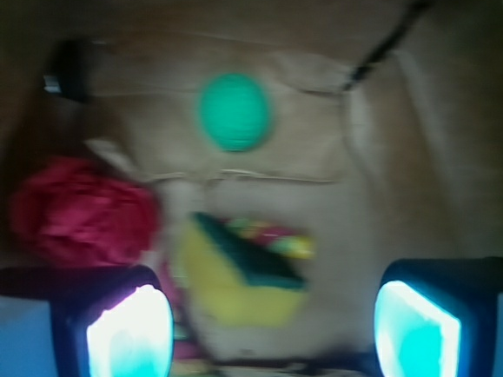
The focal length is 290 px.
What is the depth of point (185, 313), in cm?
15.8
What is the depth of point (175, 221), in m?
0.166
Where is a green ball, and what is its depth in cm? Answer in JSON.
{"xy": [236, 120], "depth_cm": 14.2}
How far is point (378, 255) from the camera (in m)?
0.168
